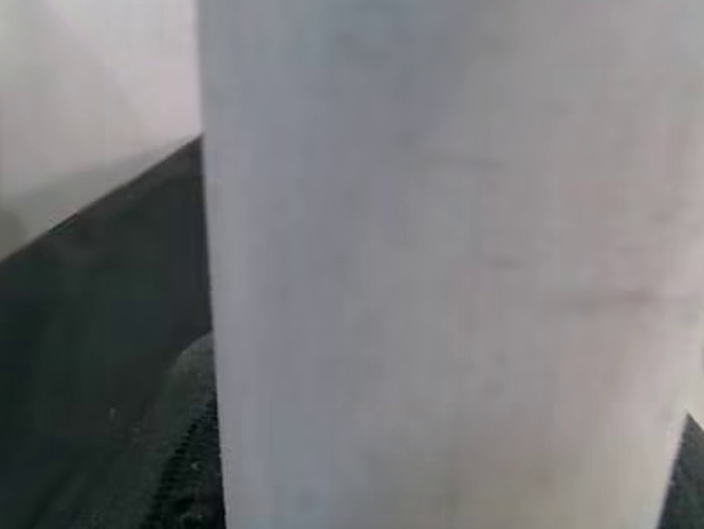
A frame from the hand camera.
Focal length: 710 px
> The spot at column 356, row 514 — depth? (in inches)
Approximately 2.3 in
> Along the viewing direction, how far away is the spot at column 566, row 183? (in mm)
Approximately 53 mm
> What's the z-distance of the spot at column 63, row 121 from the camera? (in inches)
Approximately 33.9 in
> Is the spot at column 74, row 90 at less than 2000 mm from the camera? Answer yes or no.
Yes
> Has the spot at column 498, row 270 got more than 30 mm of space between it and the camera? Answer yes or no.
Yes
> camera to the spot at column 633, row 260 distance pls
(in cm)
Approximately 5.6 cm
